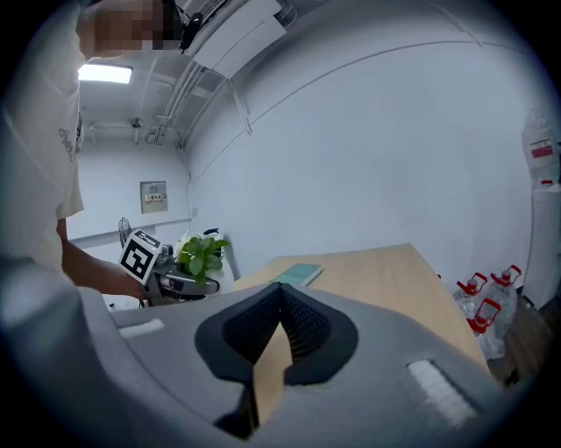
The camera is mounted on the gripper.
the spot at x=266, y=115 z distance from camera: 105 centimetres
the plant depth from viewpoint: 21 centimetres
range to the spot at x=248, y=121: 117 centimetres
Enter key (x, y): Not in frame
